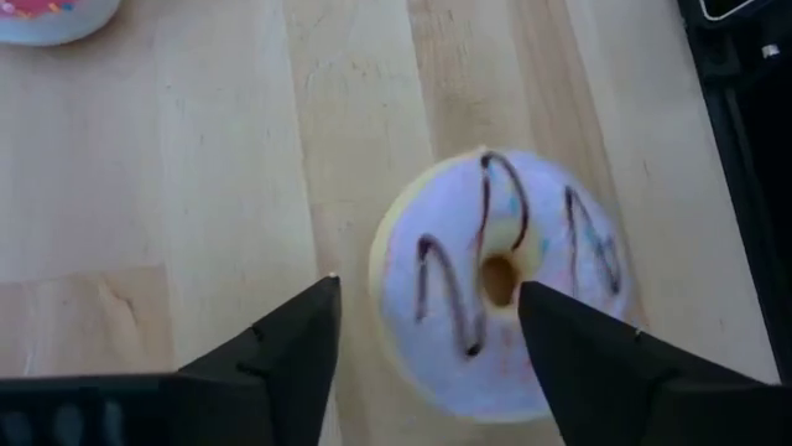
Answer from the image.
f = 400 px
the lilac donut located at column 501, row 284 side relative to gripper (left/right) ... Right.
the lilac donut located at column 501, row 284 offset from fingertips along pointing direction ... 0.01 m.
